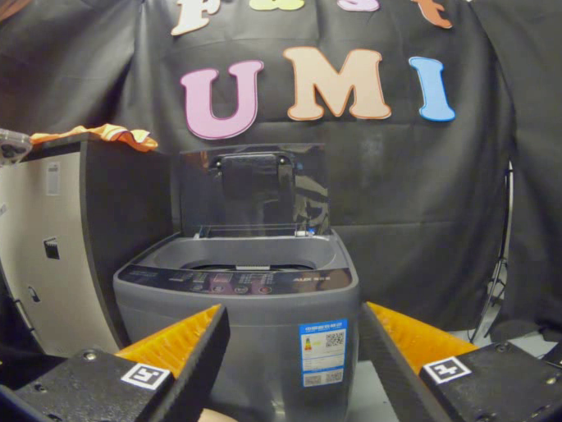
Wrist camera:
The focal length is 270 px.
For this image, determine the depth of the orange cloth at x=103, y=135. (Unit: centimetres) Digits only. 36.1
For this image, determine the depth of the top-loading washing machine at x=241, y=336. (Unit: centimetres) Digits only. 26.9
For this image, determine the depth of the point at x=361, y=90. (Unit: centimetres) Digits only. 72.4
